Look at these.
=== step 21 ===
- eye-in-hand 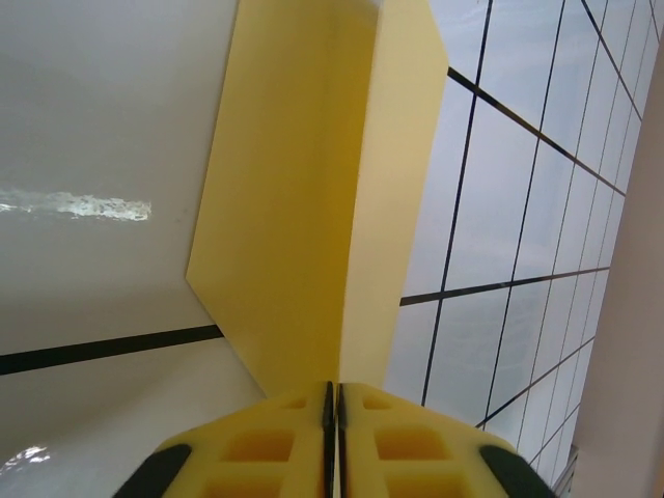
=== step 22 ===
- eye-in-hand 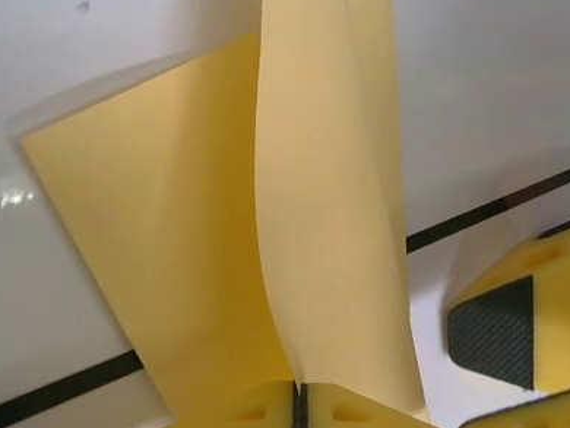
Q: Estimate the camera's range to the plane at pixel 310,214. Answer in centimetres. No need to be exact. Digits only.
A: 9
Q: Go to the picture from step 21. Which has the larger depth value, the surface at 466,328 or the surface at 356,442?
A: surface at 466,328
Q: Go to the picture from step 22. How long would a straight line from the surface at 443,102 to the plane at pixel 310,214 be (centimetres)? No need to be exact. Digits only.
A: 6
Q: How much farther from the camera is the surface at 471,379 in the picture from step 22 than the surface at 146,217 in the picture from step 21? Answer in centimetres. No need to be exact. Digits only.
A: 6
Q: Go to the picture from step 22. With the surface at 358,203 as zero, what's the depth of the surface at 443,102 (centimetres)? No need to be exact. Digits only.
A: 4
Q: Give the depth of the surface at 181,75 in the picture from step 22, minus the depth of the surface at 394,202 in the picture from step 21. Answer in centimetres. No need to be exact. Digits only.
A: -6
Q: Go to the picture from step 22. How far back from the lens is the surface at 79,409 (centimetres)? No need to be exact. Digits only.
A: 9
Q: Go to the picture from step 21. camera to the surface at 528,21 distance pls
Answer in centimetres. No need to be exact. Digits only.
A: 22
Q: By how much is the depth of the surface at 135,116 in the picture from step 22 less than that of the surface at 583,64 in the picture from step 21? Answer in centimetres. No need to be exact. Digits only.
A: 22
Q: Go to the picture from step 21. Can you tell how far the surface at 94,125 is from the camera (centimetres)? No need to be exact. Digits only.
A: 8
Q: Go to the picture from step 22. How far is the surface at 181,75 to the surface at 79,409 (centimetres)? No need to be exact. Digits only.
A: 6
